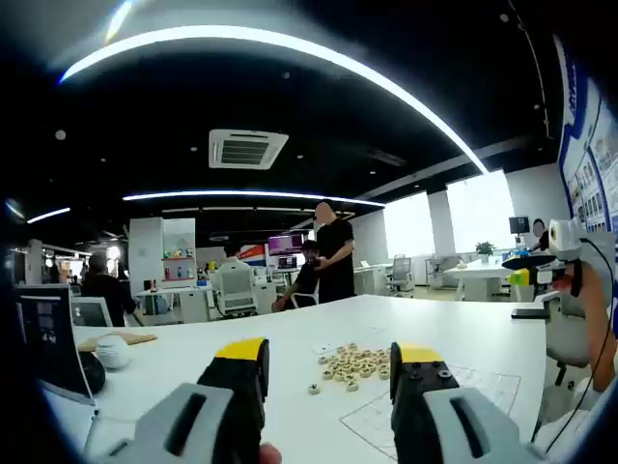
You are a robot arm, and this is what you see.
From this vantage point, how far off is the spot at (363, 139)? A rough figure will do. Roughly 2.8 m.
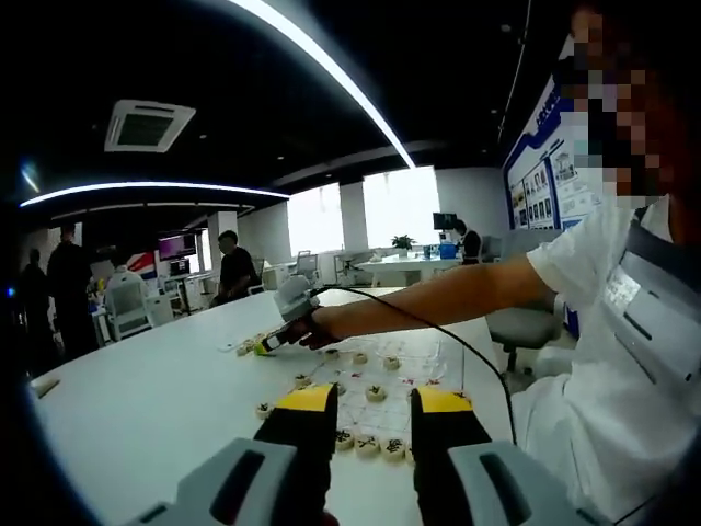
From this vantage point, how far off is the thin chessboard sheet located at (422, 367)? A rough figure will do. Roughly 0.4 m.
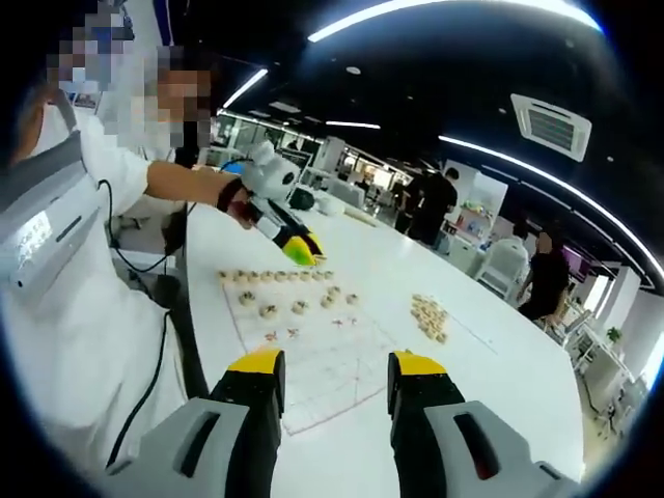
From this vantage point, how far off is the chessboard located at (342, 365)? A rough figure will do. Roughly 0.3 m.
